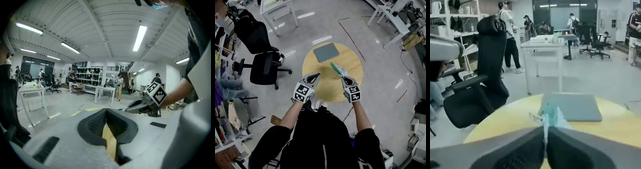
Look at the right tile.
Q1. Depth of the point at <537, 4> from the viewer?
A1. 453 centimetres.

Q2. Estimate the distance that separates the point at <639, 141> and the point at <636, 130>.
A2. 5 centimetres.

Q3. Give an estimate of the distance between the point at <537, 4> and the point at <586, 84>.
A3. 435 centimetres.

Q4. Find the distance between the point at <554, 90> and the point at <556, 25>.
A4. 389 centimetres.

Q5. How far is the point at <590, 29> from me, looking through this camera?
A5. 330 centimetres.

